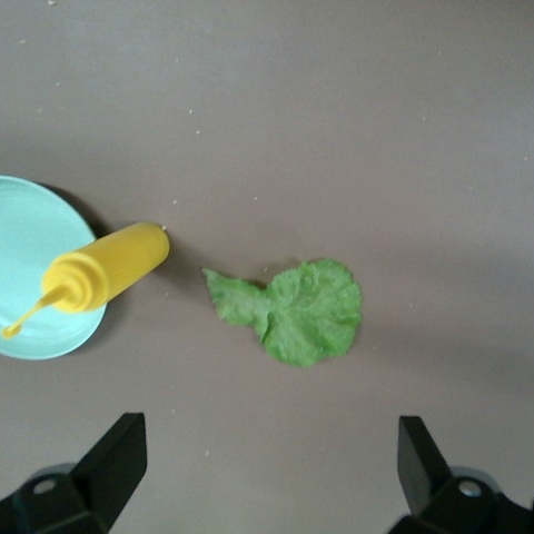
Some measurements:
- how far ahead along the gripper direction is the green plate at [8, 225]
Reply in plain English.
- Moving straight along its axis, the tool tip reaches the level of the green plate after 298 millimetres.
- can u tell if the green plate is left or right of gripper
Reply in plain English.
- Relative to the end effector, the green plate falls on the left.
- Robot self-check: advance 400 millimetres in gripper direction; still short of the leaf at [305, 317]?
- No
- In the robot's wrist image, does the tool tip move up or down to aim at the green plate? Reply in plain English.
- In the camera picture, the jaws need to travel toward the green plate by going up.
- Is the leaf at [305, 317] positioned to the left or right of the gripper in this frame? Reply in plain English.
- To grasp the leaf at [305, 317], the jaws have to slide right.
